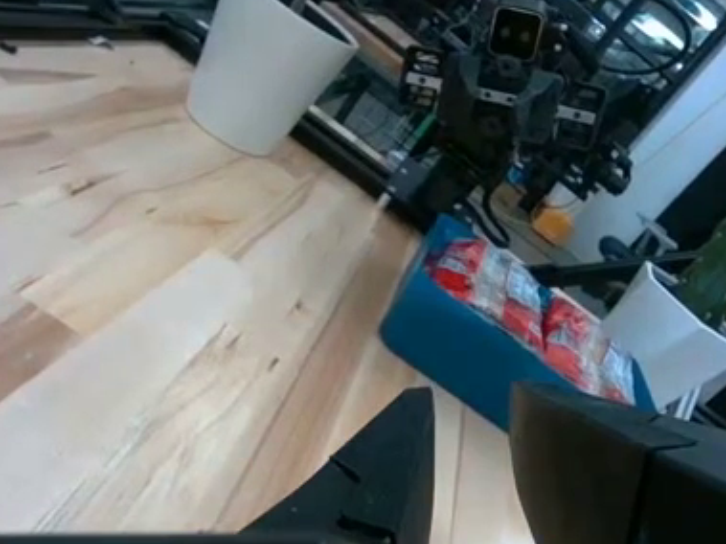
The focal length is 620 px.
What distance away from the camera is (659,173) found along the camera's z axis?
12.641ft

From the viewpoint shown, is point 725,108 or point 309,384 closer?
point 309,384

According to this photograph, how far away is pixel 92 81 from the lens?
1.743 ft

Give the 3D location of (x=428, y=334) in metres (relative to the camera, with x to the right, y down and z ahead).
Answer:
(0.049, 0.046, 0.454)

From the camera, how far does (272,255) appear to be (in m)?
0.47

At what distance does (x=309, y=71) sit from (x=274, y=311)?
273mm

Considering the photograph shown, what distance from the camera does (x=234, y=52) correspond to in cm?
57.6

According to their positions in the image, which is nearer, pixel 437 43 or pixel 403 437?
pixel 403 437

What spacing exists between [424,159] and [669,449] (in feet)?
2.27

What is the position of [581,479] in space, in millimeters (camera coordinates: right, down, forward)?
(23, 22, 63)

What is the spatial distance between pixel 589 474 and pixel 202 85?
0.59 m

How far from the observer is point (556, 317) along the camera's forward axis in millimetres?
546

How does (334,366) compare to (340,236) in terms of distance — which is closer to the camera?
(334,366)

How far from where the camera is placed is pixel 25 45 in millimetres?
506

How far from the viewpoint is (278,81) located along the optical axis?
1.912 feet

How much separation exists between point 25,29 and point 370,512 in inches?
23.21

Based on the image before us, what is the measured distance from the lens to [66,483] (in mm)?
224
